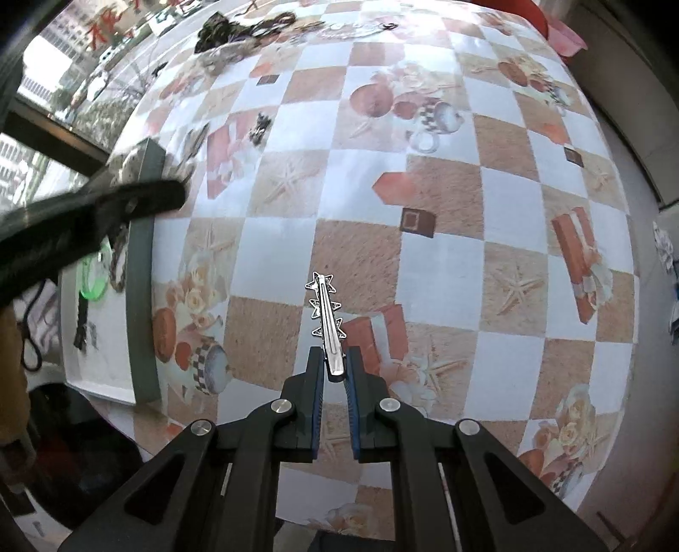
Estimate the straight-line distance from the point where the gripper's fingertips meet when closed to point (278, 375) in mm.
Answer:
76

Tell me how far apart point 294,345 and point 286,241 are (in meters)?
0.079

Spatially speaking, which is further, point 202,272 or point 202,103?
point 202,103

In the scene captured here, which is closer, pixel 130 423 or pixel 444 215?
pixel 444 215

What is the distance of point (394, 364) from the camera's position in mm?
172

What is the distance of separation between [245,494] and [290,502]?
0.616ft

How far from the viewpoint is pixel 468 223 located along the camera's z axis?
0.568 ft

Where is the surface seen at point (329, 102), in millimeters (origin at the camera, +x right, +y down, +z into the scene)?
(-3, -183, 208)

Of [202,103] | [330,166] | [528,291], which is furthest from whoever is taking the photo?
[202,103]

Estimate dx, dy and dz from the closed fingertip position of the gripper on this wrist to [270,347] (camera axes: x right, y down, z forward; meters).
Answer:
(-0.048, 0.007, 0.060)

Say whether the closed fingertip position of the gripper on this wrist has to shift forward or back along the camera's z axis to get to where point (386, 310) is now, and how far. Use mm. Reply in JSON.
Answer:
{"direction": "forward", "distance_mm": 48}

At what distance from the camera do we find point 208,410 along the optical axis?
19.3 centimetres

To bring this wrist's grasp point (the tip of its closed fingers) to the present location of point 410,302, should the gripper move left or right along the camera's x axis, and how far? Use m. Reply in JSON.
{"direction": "right", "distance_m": 0.053}

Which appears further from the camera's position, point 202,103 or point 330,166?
point 202,103

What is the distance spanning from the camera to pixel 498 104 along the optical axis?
176 mm

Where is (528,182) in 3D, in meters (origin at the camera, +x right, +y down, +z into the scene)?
(0.170, -0.093, 0.165)

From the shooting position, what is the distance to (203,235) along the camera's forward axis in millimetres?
214

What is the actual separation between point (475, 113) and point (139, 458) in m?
0.529

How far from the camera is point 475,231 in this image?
17.1 cm

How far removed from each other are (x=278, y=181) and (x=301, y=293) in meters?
0.099

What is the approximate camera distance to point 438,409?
16.1cm

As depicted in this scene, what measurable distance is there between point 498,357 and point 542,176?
0.547 ft

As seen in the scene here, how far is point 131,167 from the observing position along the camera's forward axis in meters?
0.195

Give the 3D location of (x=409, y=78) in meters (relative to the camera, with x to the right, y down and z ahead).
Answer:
(0.080, -0.220, 0.197)

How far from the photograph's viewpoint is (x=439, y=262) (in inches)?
6.86

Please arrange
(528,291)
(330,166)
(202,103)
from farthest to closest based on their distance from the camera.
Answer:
(202,103), (330,166), (528,291)

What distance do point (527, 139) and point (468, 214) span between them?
0.397 ft
